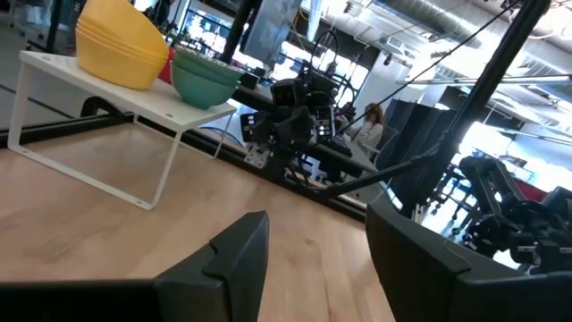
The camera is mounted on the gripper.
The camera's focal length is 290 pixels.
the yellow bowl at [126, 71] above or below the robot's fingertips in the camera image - Above.
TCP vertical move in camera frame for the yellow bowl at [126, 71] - Up.
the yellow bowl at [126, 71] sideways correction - 9.1 inches left.
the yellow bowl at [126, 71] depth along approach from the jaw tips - 12.2 inches.
